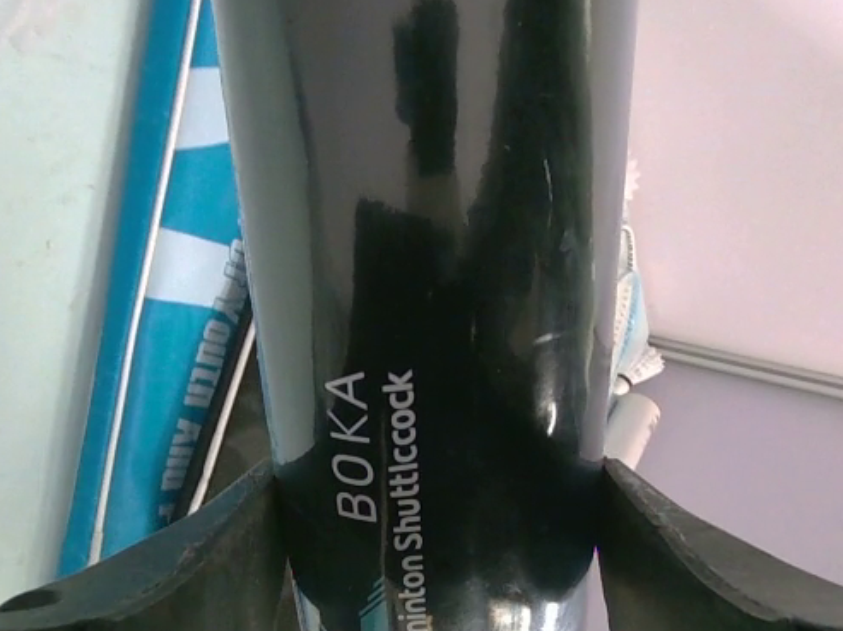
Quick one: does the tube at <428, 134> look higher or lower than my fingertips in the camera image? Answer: Higher.
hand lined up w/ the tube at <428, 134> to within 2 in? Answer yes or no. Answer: No.
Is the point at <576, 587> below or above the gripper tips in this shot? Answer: Below.
